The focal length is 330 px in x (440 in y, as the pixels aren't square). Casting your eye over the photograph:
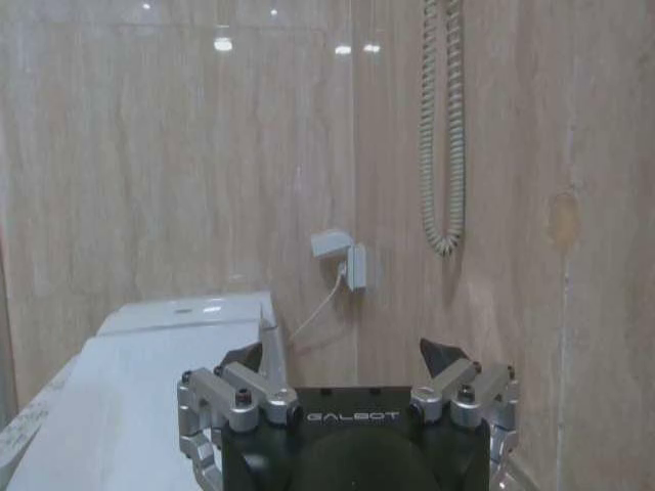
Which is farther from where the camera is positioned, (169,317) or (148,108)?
(148,108)

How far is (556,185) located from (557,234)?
0.108 ft

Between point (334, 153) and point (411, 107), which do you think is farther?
point (334, 153)

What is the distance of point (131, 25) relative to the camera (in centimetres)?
94.6

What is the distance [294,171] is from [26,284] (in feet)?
2.591

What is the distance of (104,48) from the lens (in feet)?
3.079

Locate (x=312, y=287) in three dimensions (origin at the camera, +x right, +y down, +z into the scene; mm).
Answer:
(-54, 85, 1006)

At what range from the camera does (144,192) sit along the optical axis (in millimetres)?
962

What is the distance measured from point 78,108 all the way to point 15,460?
2.361 ft

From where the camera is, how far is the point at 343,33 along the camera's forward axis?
1.008m

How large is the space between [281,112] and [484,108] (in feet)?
2.338

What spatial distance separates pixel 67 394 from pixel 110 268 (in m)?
0.444

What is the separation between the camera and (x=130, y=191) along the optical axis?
0.956 metres

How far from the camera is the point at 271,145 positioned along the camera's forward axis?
3.264 ft

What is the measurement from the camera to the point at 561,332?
0.958ft

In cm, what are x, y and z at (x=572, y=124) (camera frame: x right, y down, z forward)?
(20.2, -7.9, 27.3)

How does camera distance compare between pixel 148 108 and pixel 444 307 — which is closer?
pixel 444 307

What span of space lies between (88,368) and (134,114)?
0.599 metres

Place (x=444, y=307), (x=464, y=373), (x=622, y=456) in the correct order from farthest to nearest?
(x=444, y=307) > (x=622, y=456) > (x=464, y=373)

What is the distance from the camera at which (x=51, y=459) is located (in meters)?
0.498

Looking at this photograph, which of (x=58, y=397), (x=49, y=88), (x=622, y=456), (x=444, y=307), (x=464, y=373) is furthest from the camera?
(x=49, y=88)

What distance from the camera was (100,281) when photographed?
0.945 meters

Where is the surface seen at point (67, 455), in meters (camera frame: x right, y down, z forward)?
(-0.403, 0.236, 0.500)
